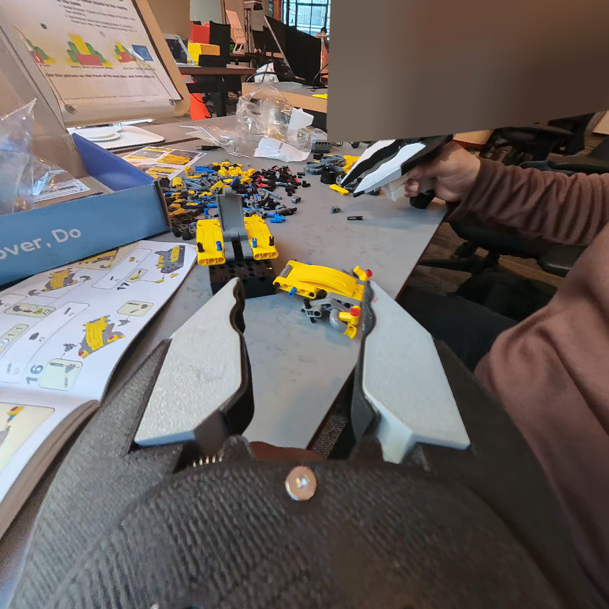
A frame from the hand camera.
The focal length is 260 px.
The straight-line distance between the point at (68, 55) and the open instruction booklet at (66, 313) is 48.8 cm.
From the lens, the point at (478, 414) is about 6.6 cm away.
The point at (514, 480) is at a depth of 5.4 cm.
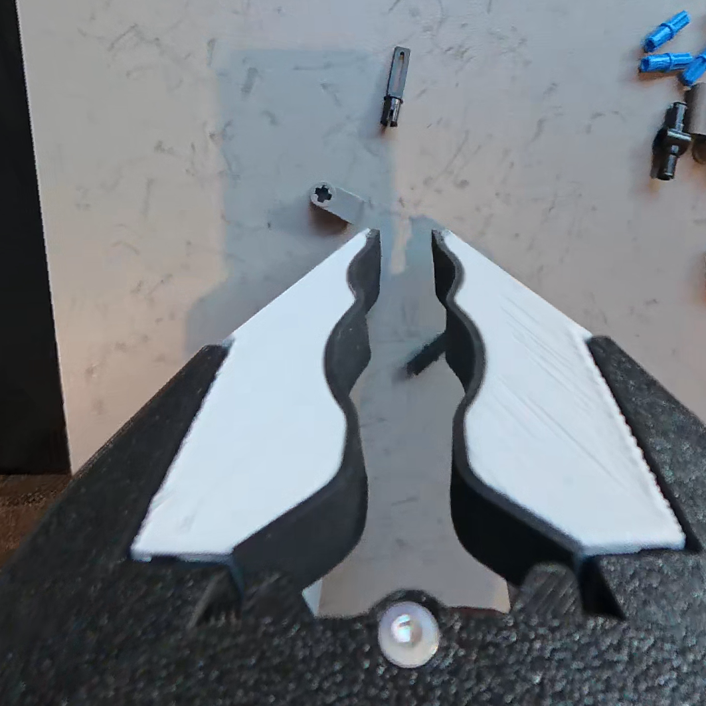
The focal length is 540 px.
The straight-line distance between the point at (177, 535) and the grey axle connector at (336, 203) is 10.4 cm.
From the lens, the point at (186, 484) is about 7.6 cm away.
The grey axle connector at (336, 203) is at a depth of 15.1 cm.
